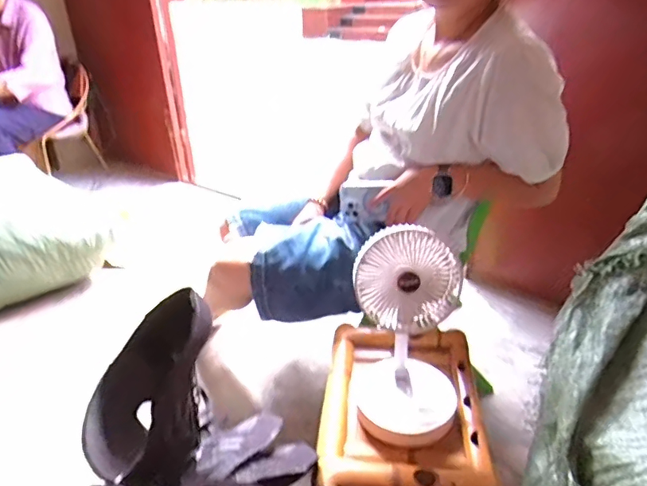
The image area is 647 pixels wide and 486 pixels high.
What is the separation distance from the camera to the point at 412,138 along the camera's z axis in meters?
0.972

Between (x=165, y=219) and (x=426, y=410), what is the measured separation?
148.2 cm

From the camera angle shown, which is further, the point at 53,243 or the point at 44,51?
the point at 44,51

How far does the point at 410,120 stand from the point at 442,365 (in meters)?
0.475

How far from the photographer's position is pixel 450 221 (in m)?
1.036

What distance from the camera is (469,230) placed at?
3.409ft

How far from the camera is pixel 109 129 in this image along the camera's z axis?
8.712 feet

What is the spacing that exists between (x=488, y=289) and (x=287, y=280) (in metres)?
0.824

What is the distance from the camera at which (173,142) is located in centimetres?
247.4

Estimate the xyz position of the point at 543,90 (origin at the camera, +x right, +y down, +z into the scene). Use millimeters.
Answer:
(388, -268, 860)

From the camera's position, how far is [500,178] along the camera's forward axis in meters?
0.971

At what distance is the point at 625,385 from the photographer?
0.626 meters

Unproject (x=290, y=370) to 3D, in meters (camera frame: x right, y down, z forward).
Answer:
(-0.090, 0.344, 1.316)

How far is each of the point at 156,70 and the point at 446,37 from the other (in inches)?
68.45

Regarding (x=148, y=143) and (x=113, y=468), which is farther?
(x=148, y=143)

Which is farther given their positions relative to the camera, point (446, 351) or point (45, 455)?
point (45, 455)

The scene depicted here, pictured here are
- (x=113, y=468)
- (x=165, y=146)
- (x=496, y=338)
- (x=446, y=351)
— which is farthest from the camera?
(x=165, y=146)

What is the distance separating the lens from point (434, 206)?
1.026 meters

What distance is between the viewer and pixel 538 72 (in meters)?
0.842

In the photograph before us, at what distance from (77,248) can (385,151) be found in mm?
1025

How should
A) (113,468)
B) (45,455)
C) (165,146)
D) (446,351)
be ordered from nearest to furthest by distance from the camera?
(113,468), (446,351), (45,455), (165,146)

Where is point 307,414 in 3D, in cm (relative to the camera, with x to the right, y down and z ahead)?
(-3.6, 39.3, 112.0)

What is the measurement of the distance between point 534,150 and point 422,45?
1.036ft
